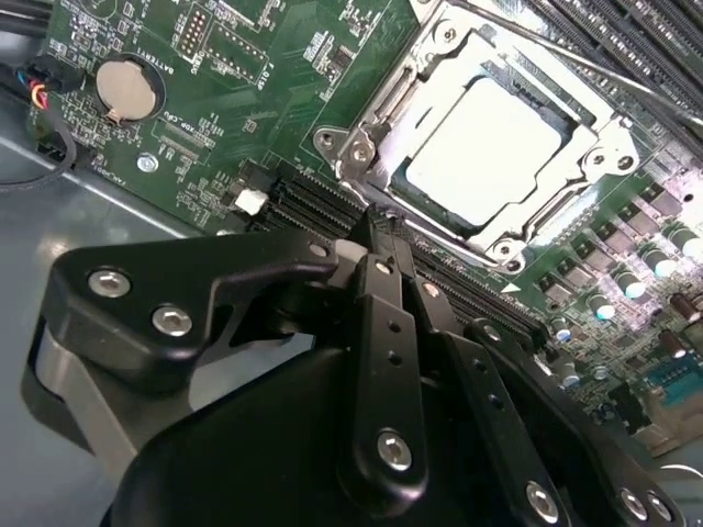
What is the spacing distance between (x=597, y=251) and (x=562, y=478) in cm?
11.1

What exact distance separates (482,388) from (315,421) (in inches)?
1.38

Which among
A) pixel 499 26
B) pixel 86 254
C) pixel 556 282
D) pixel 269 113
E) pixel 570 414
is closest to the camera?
pixel 86 254

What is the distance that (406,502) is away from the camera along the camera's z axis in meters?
0.059

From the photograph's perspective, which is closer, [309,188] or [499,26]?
[499,26]

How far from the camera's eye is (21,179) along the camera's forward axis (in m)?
0.152

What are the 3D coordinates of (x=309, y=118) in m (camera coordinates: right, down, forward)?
(-0.014, -0.051, 0.154)

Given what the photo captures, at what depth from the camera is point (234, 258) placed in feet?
0.301

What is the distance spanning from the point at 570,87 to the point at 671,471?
17.5 centimetres

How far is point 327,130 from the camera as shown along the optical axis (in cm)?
15.5

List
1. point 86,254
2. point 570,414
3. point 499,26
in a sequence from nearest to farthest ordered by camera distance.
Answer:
point 86,254 → point 570,414 → point 499,26

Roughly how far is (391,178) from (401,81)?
0.110 ft

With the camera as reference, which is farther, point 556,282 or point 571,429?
point 556,282

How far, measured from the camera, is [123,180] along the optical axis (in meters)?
0.171

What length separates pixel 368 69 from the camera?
14.5cm

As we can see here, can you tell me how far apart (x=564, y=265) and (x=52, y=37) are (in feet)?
0.679

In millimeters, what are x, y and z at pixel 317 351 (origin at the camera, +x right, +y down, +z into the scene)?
(-6, 18, 86)

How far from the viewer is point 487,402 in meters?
0.082

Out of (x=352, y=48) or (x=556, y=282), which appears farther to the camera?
(x=556, y=282)

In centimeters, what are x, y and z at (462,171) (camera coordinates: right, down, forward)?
(4.0, -3.2, 15.4)

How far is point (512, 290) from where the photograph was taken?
191 mm

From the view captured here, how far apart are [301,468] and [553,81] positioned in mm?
140

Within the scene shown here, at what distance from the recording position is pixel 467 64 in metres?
0.136
